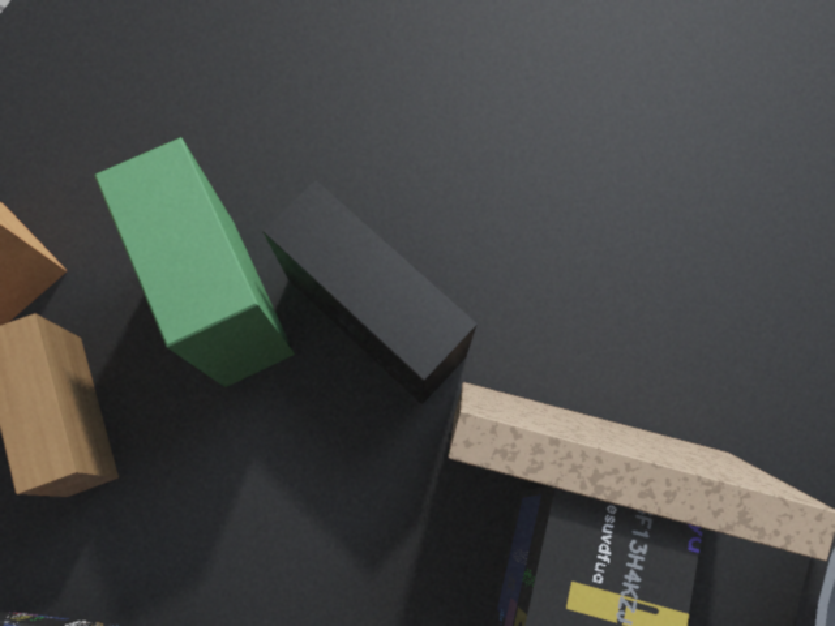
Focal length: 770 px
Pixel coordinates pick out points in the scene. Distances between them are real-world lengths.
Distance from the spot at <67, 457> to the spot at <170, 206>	11.6 centimeters
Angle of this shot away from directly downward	15 degrees
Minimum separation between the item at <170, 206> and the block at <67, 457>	5.5 centimeters
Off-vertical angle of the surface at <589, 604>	90 degrees
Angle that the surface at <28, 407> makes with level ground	0 degrees
